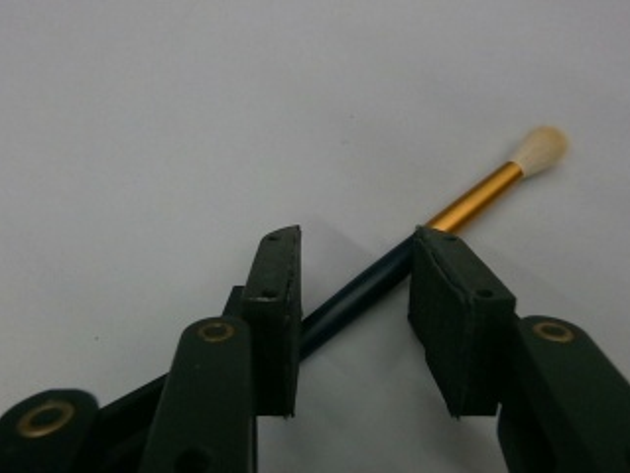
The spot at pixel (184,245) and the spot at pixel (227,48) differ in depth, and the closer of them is the spot at pixel (184,245).
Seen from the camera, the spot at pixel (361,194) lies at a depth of 12.0 centimeters.
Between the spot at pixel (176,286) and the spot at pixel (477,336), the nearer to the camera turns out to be the spot at pixel (477,336).
